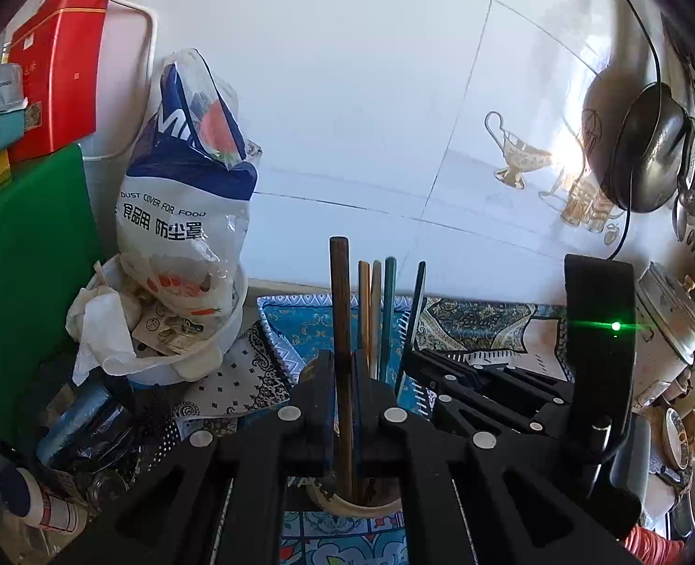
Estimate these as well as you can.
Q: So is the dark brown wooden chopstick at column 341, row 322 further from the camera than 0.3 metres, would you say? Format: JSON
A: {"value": false}
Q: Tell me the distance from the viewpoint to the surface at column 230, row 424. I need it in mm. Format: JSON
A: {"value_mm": 265}
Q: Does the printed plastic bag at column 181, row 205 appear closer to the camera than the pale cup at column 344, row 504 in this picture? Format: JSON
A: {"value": false}
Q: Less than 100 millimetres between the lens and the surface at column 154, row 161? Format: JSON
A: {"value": false}
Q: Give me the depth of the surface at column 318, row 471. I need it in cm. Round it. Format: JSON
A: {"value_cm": 6}
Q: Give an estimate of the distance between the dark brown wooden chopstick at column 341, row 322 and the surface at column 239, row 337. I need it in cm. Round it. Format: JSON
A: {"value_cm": 27}
